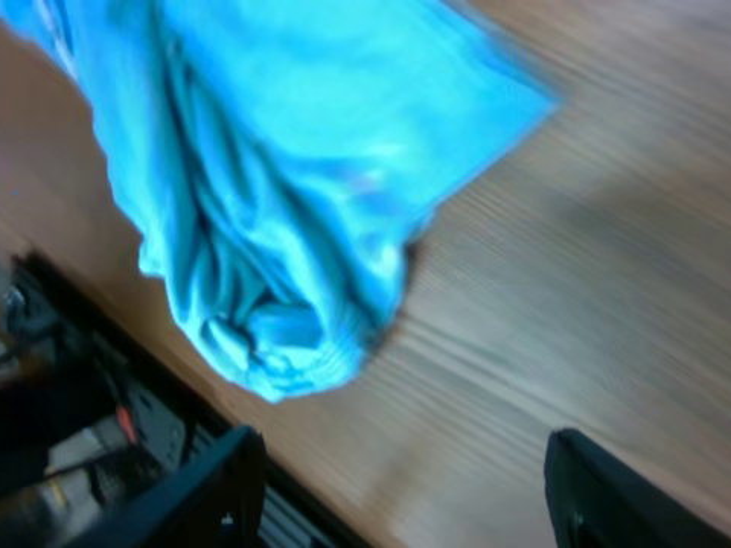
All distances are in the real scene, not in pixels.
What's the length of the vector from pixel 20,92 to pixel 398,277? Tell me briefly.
About 14.4 inches apart.
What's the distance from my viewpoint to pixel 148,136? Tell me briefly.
It's roughly 11.3 inches from the lens.
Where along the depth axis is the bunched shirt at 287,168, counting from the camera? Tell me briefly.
Maybe 11.2 inches.
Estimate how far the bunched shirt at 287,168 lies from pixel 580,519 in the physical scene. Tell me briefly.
Roughly 9.6 inches.
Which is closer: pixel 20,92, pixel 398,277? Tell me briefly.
Pixel 398,277 is the nearer one.
